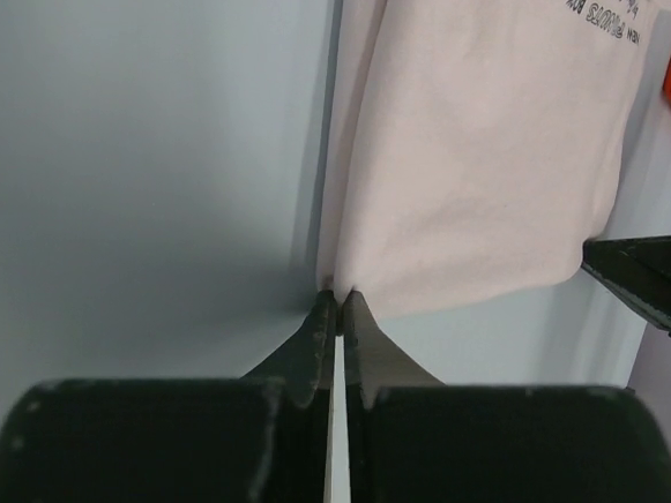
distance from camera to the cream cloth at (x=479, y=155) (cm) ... 17.6
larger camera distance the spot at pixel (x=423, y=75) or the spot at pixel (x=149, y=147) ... spot at pixel (x=423, y=75)
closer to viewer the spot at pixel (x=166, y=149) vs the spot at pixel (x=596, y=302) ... spot at pixel (x=166, y=149)
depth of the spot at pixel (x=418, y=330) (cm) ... 19.6
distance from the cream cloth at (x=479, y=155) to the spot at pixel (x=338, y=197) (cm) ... 7.1
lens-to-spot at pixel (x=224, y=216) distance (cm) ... 11.4
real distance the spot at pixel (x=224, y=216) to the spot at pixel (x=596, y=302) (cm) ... 39.1
